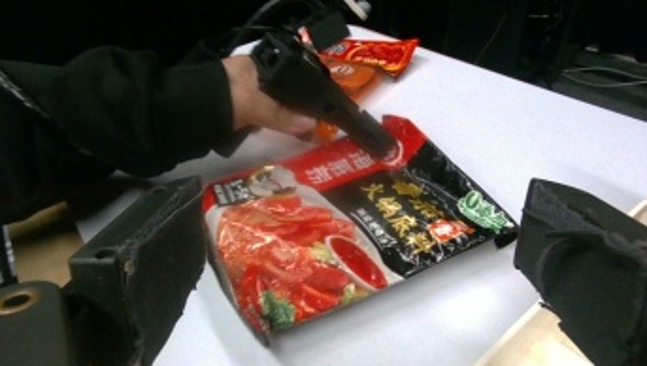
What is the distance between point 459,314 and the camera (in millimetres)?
263

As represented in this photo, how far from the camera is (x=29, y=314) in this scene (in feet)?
0.182

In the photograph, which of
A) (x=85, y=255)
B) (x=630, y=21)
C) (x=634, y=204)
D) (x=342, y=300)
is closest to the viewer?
(x=85, y=255)

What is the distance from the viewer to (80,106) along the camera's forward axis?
27.3cm

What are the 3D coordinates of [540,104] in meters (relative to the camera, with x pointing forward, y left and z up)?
(0.460, -0.243, 0.088)

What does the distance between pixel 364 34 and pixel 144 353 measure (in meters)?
0.657

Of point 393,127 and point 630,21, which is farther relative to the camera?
point 630,21

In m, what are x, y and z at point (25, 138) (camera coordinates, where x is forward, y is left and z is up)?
(0.275, 0.203, 0.030)

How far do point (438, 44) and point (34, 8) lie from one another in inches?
50.04

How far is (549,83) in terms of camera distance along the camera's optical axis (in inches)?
66.96

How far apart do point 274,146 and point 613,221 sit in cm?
37.1

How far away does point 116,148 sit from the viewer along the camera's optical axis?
29.0 centimetres

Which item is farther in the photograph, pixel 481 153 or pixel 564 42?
pixel 564 42

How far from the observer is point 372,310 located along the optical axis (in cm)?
27.0

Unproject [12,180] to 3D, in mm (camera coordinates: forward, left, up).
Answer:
(275, 212, 2)

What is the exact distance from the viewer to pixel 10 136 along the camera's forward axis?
10.58 inches

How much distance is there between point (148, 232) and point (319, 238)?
0.696 feet

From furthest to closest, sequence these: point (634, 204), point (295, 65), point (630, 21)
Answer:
1. point (630, 21)
2. point (634, 204)
3. point (295, 65)

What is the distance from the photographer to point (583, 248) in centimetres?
7.4

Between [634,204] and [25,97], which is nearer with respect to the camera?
[25,97]

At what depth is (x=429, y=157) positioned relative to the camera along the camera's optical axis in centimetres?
35.6

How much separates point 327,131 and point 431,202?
0.137 metres

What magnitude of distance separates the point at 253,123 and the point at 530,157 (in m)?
0.259
